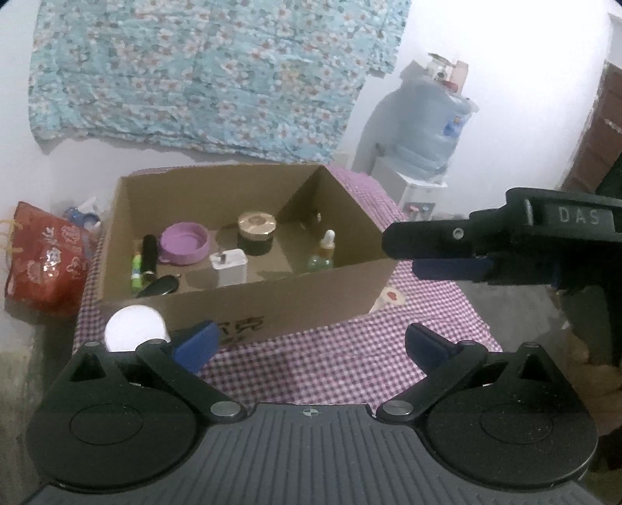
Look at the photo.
Tell me how much more distant the point at x=474, y=298 is than the point at x=308, y=184. Measure in centimeters. Format: JSON
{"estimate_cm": 82.8}

Which object has the greater depth, the point at x=437, y=113 or the point at x=448, y=204? Format: JSON
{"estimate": "point at x=448, y=204"}

Find the distance between the point at x=437, y=113 and the point at x=285, y=50. Measure in centimeters. Format: JSON
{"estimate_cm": 59.7}

At what distance from the camera does the point at x=285, y=50 appear? Measure in centimeters. Format: JSON
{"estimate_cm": 79.9}

Would you say the point at x=98, y=191 sits under 60 cm away from the camera? Format: JSON
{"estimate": false}

Give me the depth of the point at x=366, y=300. Measure in centimeters. Format: JSON
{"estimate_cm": 34.0}

Quick check: how far is the point at x=474, y=298 from the point at x=448, y=204? Measure in centimeters. Format: JSON
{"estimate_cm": 64.3}

